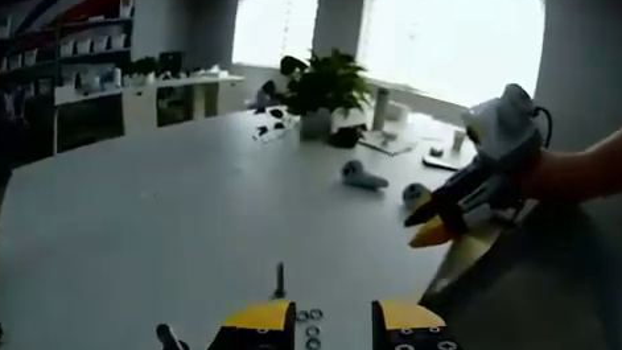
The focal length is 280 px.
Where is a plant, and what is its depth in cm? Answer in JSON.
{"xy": [329, 83], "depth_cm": 99.3}
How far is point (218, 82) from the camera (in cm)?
310.0
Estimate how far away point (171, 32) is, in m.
4.301
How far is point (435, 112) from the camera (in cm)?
245.5
